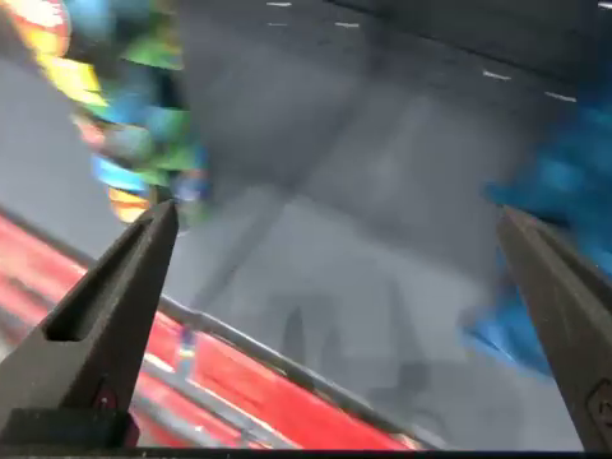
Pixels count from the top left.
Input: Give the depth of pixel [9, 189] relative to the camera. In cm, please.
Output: Close to 32.0 centimeters.
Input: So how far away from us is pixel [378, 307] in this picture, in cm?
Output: Estimated at 27.0 centimeters.
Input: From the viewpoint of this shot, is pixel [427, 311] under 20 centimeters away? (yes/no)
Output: No
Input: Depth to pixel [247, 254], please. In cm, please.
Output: About 29.2 centimeters from the camera.
